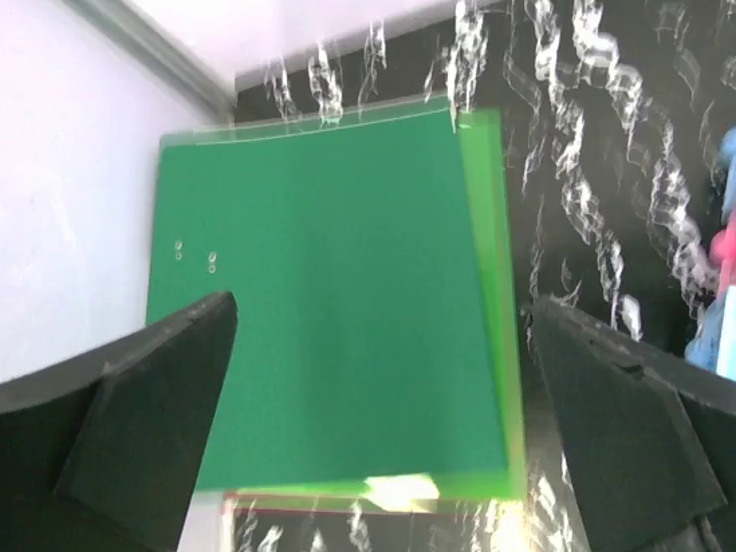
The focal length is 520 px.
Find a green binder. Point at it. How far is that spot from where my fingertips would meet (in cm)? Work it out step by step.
Where the fingertips would meet: at (383, 303), depth ≈ 14.9 cm
Green binder: at (333, 229), depth ≈ 44.6 cm
Forward = object depth − fingertip depth = 44.6 − 14.9 = 29.7 cm
Right of the fingertips ≈ -4.7 cm
Down from the fingertips ≈ -2.4 cm
Distance = √(forward² + right² + down²) = √(29.7² + (-4.7)² + (-2.4)²) = 30.2 cm
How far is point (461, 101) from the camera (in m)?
0.483
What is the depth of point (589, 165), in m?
0.422
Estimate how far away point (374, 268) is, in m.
0.430
